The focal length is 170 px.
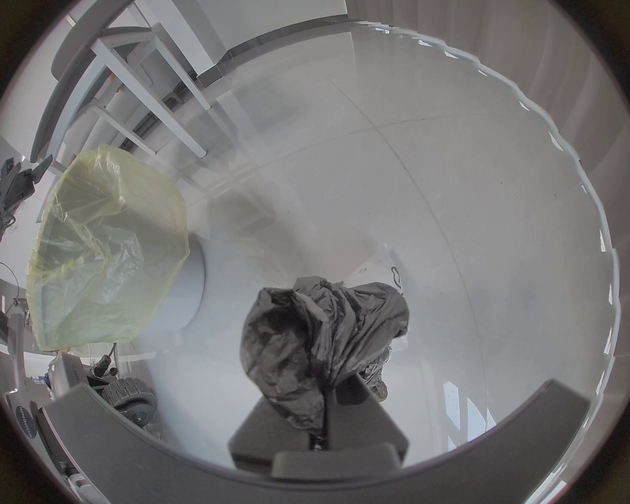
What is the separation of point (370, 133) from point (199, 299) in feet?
1.37

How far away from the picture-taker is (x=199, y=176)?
0.35 m

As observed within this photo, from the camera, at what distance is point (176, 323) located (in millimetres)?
223

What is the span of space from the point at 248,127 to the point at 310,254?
0.38m

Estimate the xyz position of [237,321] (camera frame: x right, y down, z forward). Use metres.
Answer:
(-0.116, 0.102, 0.231)

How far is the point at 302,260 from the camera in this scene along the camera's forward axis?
231mm

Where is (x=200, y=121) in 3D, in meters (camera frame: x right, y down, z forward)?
(-0.439, -0.503, 0.475)

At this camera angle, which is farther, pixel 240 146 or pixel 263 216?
pixel 240 146

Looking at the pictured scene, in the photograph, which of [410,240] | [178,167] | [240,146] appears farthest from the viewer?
[178,167]

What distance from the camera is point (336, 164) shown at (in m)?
0.26

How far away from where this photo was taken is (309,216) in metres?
0.25

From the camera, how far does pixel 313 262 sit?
0.23 m

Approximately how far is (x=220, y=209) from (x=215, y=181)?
87 mm

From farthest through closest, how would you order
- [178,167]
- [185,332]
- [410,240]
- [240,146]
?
[178,167] > [240,146] > [185,332] > [410,240]

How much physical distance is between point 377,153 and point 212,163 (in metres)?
0.37

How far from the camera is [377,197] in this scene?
23.0 cm

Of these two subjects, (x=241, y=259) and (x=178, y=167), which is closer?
(x=241, y=259)

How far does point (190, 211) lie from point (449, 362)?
0.53m

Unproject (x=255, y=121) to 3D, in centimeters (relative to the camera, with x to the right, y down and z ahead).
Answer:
(-15.3, -33.7, 35.9)

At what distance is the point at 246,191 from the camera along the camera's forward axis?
11.48 inches

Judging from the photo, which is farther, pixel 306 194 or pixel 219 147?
pixel 219 147

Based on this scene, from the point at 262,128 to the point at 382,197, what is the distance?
0.33 metres

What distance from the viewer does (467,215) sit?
0.628 feet
